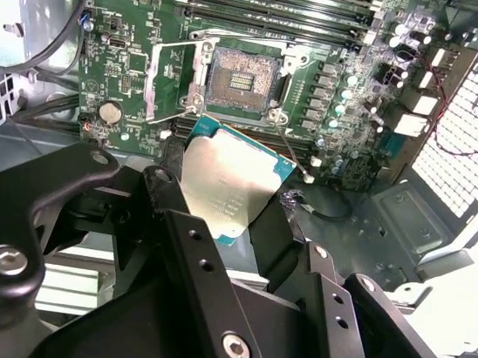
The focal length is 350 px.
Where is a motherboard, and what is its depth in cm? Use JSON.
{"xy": [324, 75], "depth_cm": 29.7}
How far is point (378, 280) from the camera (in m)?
0.26
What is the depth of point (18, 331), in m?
0.06
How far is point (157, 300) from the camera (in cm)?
7.4
